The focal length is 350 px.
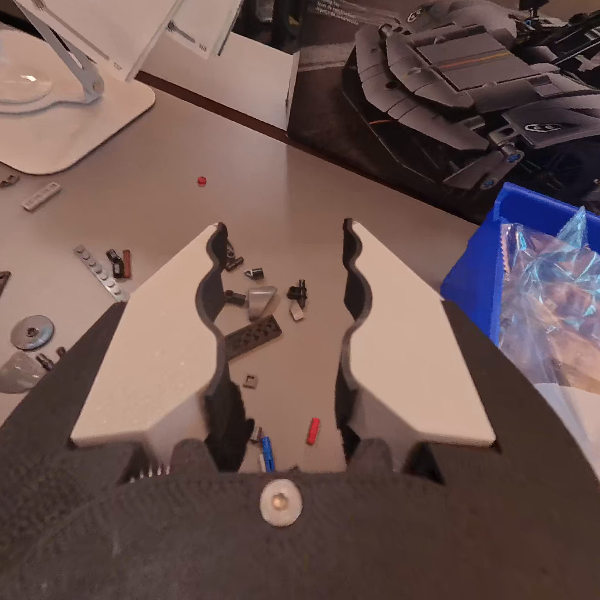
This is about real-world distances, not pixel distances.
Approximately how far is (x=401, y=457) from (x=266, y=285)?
0.219 m

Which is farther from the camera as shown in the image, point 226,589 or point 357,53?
point 357,53

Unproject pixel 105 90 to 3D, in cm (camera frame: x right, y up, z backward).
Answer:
(-21.2, 23.0, -34.9)

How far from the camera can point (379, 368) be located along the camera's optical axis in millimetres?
77

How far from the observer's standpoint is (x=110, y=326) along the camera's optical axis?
8.3cm

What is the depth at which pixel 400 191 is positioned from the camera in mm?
363

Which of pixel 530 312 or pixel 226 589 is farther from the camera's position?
pixel 530 312

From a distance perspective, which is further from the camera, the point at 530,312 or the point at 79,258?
the point at 79,258

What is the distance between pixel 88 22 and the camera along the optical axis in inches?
6.94

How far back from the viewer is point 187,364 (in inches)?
2.97

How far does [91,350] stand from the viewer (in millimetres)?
77

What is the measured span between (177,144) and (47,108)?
134mm

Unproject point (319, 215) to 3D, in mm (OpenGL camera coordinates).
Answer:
(17, 82, -325)

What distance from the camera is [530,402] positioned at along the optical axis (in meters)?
0.073

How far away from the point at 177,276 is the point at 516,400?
0.085 m

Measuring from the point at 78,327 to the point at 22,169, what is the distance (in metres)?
0.165

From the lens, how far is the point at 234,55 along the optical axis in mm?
430
